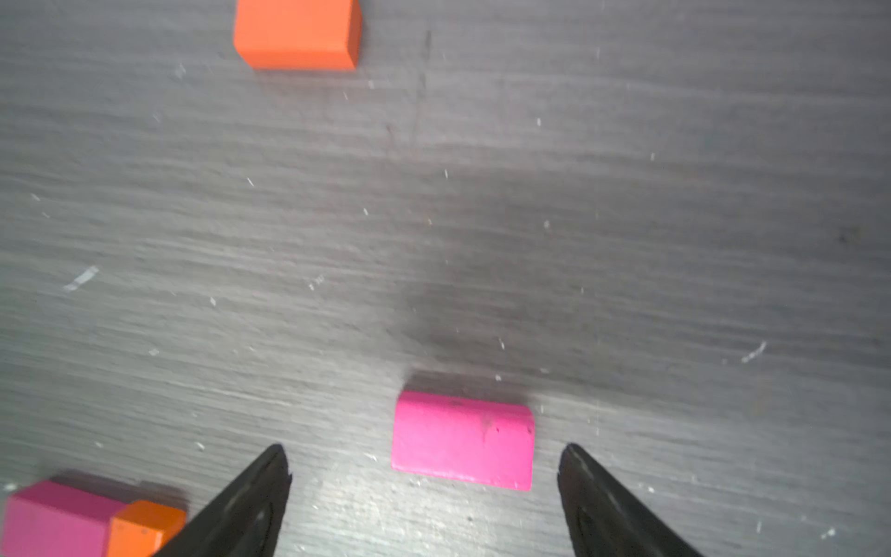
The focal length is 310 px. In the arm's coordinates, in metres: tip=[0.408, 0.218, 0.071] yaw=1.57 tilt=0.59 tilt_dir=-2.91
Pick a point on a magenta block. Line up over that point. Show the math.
Magenta block: at (462, 439)
Where the gripper would land: (445, 418)
Gap right in the image ≈ 0.008 m
Gap up in the image ≈ -0.008 m
Image right, in the arm's axes = (cos(yaw), sin(yaw)) = (cos(1.57), sin(1.57)) = (0.001, 1.000)
Image up, in the arm's axes = (-sin(yaw), cos(yaw)) = (-1.000, 0.001)
Move = gap right * image right + gap up * image up = 0.008 * (0.001, 1.000) + (-0.008) * (-1.000, 0.001) = (0.008, 0.008) m
Target = tip + move = (0.408, 0.218) + (0.008, 0.008) = (0.416, 0.226) m
Distance to move = sqrt(0.008^2 + 0.008^2) = 0.011 m
Lined up before moving (within 0.02 m)? 0.011 < 0.02, so yes
